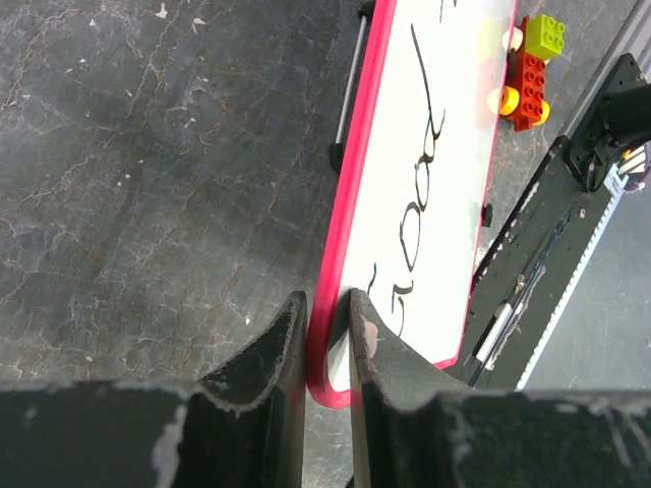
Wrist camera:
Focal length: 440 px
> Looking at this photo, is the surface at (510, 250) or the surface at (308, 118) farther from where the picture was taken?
The surface at (510, 250).
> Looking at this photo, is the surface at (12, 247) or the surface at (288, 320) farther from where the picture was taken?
The surface at (12, 247).
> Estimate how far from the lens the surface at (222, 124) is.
~12.8 in.
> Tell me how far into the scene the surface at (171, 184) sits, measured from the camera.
~12.2 in.
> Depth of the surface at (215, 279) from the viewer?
~12.7 in.
